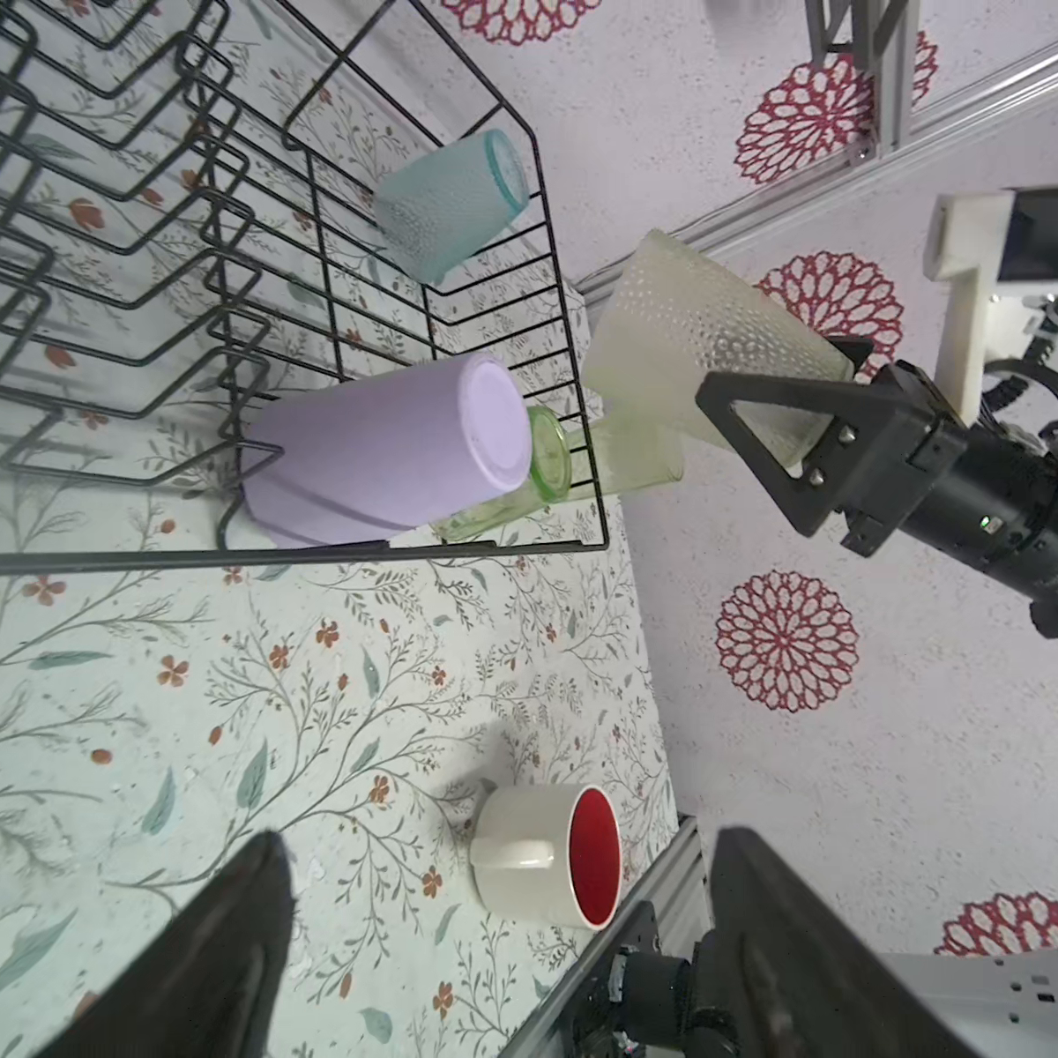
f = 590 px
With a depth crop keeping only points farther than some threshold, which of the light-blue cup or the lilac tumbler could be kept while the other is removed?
the light-blue cup
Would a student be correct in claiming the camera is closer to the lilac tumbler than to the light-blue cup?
yes
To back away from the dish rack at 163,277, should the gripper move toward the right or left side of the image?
right
